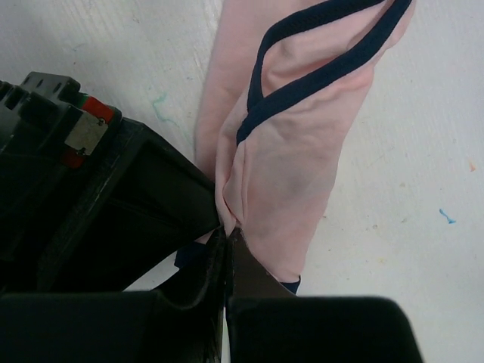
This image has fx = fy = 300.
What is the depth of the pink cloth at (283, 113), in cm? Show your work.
True size ≈ 8.5 cm
Edges: (206, 80), (343, 139)
Apparent size = sqrt((343 - 206)^2 + (139 - 80)^2) = 149 px
Depth = focal length * true size / apparent size = 300 * 8.5 / 149 = 17.1 cm
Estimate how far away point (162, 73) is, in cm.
15.4
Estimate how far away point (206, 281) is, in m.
0.083
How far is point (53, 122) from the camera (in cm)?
6.8
